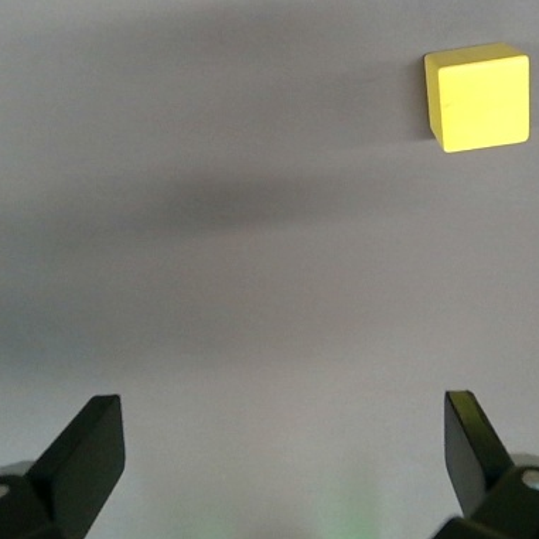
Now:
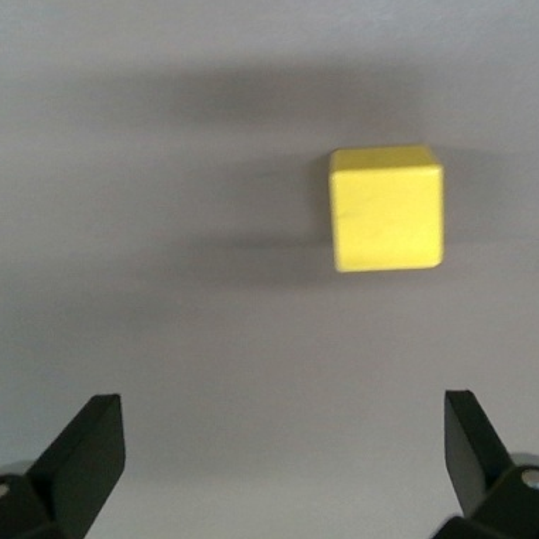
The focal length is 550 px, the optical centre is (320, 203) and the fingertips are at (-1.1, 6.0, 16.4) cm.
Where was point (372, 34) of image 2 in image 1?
out of view
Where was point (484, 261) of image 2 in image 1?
out of view
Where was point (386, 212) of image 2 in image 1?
[483, 99]
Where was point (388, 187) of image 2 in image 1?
[484, 77]
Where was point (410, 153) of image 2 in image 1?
[496, 49]
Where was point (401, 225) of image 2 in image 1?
[496, 109]
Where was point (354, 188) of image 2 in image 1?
[455, 81]
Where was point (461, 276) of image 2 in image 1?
[538, 154]
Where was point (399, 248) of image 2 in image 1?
[495, 128]
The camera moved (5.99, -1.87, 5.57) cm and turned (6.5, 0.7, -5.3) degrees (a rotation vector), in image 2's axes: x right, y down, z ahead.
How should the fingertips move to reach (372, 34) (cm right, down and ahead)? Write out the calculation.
In image 1: out of view, so can't triangulate
Estimated depth ≈ 27.4 cm
Right of the camera = (x − centre x) × depth / focal length = (372 − 320) × 27.4 / 550 = 2.6 cm
Down from the camera = (y − centre y) × depth / focal length = (34 − 203) × 27.4 / 550 = -8.4 cm
From the fingertips = (right, down, depth) − fingertips = (2.6, -8.4, 27.4) − (-1.1, 6.0, 16.4) = (3.7, -14.4, 11.0) cm
Between the fingers? no
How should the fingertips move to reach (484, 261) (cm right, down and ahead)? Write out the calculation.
In image 1: out of view, so can't triangulate
Estimated depth ≈ 30.9 cm
Right of the camera = (x − centre x) × depth / focal length = (484 − 320) × 30.9 / 550 = 9.2 cm
Down from the camera = (y − centre y) × depth / focal length = (261 − 203) × 30.9 / 550 = 3.3 cm
From the fingertips = (right, down, depth) − fingertips = (9.2, 3.3, 30.9) − (-1.1, 6.0, 16.4) = (10.3, -2.7, 14.5) cm
Between the fingers? no
